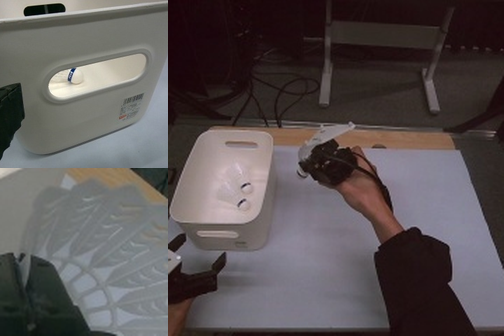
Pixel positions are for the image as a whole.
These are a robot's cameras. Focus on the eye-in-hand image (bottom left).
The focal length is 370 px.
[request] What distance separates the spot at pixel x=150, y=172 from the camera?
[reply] 1538 mm
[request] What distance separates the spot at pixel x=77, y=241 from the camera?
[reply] 173 mm
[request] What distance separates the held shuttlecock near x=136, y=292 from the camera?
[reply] 178 mm
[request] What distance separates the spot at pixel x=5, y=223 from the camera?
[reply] 241 mm
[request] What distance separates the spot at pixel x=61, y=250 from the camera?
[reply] 172 mm
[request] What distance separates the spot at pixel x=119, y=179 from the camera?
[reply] 490 mm
